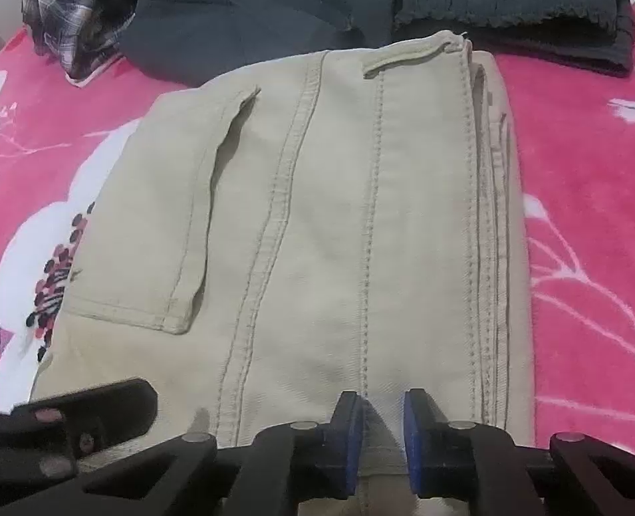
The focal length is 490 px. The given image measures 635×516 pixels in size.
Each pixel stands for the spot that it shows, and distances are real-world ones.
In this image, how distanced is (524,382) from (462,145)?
78mm

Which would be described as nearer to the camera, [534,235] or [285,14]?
[534,235]

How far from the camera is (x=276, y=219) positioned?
0.162 m

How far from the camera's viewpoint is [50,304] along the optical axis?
0.853 ft

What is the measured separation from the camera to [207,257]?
164 millimetres

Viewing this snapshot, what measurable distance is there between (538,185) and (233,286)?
136 millimetres

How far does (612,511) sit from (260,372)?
0.327 ft

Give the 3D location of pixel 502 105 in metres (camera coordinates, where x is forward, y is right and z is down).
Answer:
(0.173, 0.069, -0.060)

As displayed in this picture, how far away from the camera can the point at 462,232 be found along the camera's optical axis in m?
0.139

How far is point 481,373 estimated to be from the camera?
125 millimetres

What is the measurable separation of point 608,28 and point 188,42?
27.6 centimetres

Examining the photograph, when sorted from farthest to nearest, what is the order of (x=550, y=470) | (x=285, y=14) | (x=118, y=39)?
(x=118, y=39), (x=285, y=14), (x=550, y=470)

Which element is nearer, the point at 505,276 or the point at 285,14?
the point at 505,276

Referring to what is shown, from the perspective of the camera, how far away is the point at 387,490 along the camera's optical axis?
110 millimetres

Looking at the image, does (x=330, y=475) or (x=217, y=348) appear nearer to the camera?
(x=330, y=475)

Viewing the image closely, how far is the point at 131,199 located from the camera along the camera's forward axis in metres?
0.194

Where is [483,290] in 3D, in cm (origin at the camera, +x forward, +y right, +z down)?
(13.4, 4.7, 0.9)

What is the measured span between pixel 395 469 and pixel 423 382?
0.024 meters

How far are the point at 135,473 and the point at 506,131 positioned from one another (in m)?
0.160

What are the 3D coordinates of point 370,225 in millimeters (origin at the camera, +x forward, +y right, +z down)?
(147, 16, -10)

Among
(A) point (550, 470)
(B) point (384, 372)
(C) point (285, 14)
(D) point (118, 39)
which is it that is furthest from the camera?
(D) point (118, 39)

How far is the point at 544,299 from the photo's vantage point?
174 millimetres

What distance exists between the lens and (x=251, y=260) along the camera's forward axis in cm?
15.7
